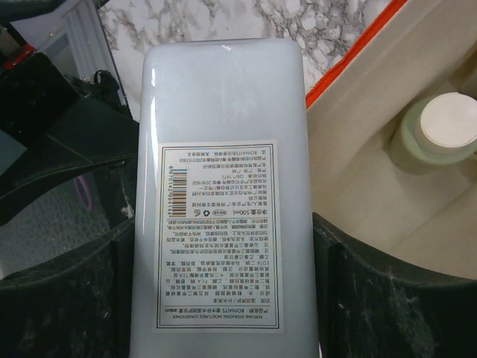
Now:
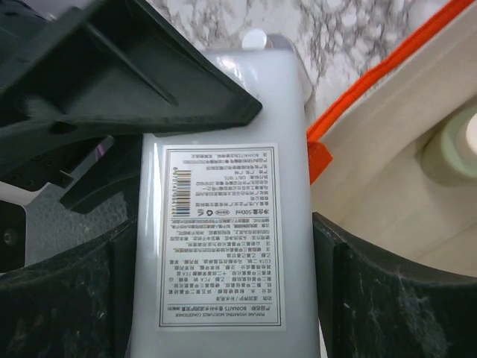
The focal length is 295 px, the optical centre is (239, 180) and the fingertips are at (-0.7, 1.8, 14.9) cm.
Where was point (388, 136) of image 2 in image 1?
[349, 133]
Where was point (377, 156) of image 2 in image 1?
[341, 152]
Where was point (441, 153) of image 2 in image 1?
[403, 144]
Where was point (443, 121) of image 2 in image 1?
[402, 114]
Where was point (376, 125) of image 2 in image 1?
[334, 123]
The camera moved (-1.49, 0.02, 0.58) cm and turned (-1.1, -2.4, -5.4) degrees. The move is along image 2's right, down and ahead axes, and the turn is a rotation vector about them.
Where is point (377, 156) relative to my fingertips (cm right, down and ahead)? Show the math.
Same point in image 1: (341, 152)
Lens distortion: small
Without the rotation = (341, 152) rotated by (1.1, 2.4, 5.4) degrees = (358, 156)
Disparity in x = 358 - 377 = -19 px
Pixels from centre = 358 - 239 = 119 px
Depth = (focal length * move right - pixels from centre * move ahead) / disparity = (295 * (-1.49) - 119 * 0.58) / (-19) = (-439.55 - 69.02) / (-19) = -508.57 / (-19) = 26.8 cm
Right of the camera = (x - centre x) * depth / focal length = (377 - 239) * 26.8 / 295 = 12.5 cm
Down from the camera = (y - centre y) * depth / focal length = (156 - 180) * 26.8 / 295 = -2.2 cm
Offset = (right, down, depth) - fingertips = (12.5, -2.2, 26.8) - (-0.7, 1.8, 14.9) = (13.2, -4.0, 11.9) cm
If I closed now, would that point be between the fingertips? no
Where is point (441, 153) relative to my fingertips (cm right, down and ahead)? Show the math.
Same point in image 1: (403, 144)
Lens distortion: small, but there's too little parallax to triangulate reliably
Depth ~ 28.1 cm
Right of the camera ~ 19.5 cm
Down from the camera ~ -2.6 cm
Offset = (right, down, depth) - fingertips = (19.5, -2.6, 28.1) - (-0.7, 1.8, 14.9) = (20.2, -4.4, 13.2) cm
If I closed now, would that point be between the fingertips? no
